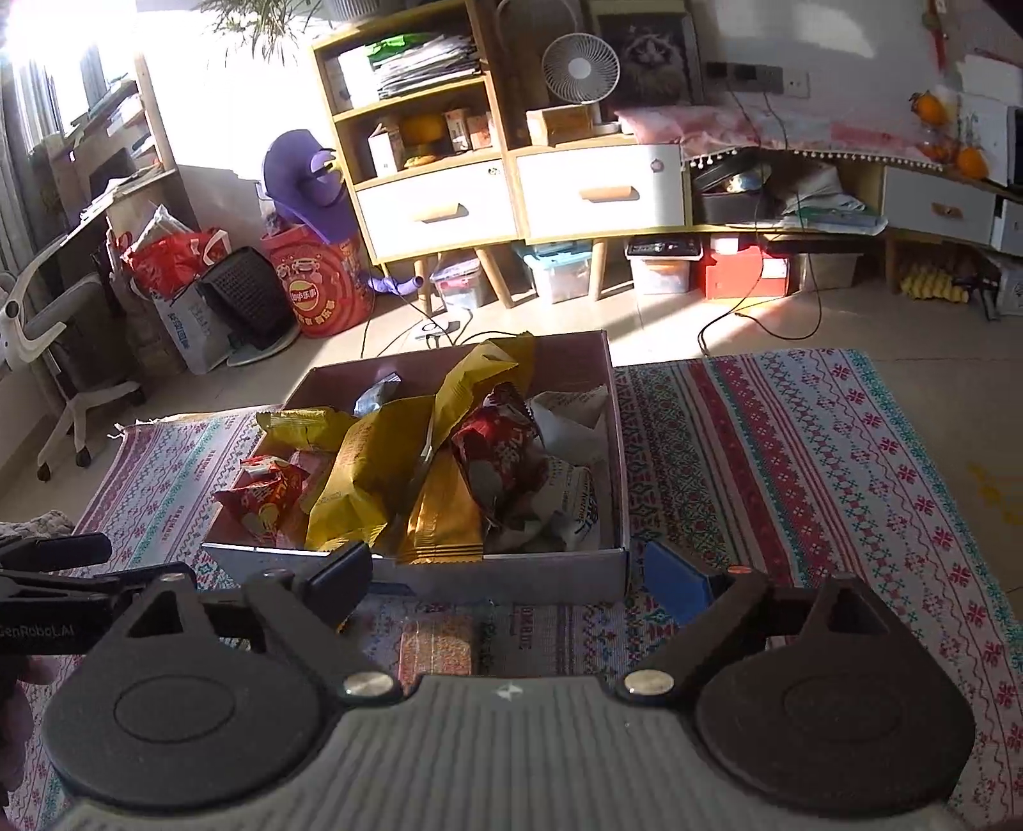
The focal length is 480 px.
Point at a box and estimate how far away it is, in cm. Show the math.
Location: (559, 275)
Edge pixels: (533, 279), (589, 269)
Span in the image = √((589 − 533)² + (279 − 269)²) = 57 px
Actual span ≈ 14.3 cm
Depth = focal length × actual span ÷ span in the image = 480 × 14.3 ÷ 57 = 120.4 cm
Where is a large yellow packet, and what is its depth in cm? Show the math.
Location: (378, 457)
Edge pixels: (336, 457), (405, 488)
Span in the image = √((405 − 336)² + (488 − 457)²) = 76 px
Actual span ≈ 4.1 cm
Depth = focal length × actual span ÷ span in the image = 480 × 4.1 ÷ 76 = 25.9 cm
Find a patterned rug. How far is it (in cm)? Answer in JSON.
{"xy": [783, 463], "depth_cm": 27.0}
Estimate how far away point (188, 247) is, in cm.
118.6
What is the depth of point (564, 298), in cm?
117.5
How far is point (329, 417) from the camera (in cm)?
29.1
